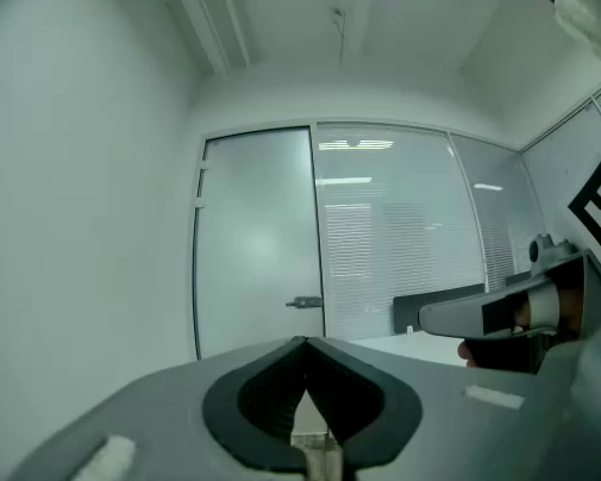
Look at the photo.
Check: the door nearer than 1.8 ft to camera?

no

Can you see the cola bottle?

no

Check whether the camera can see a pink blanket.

no

